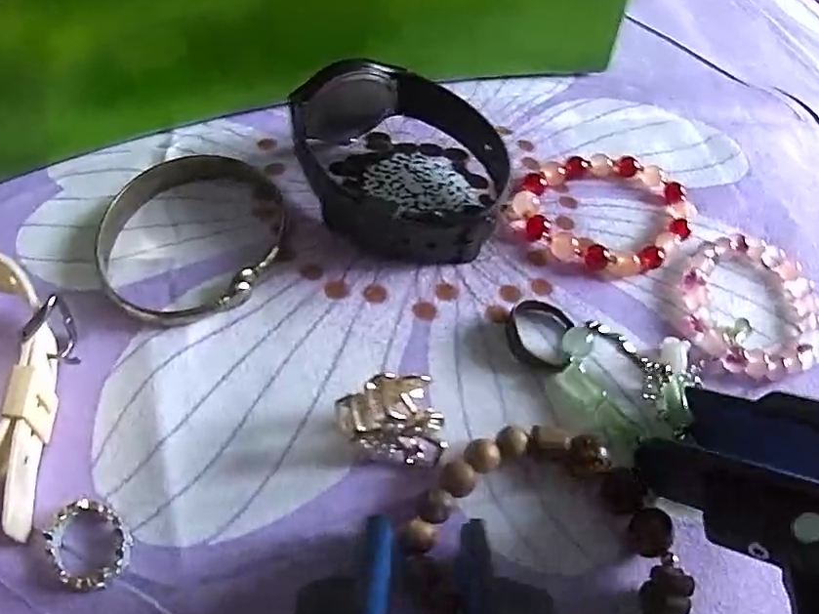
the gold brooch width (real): 2.3 cm.
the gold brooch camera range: 13.0 cm.
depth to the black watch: 15.3 cm.
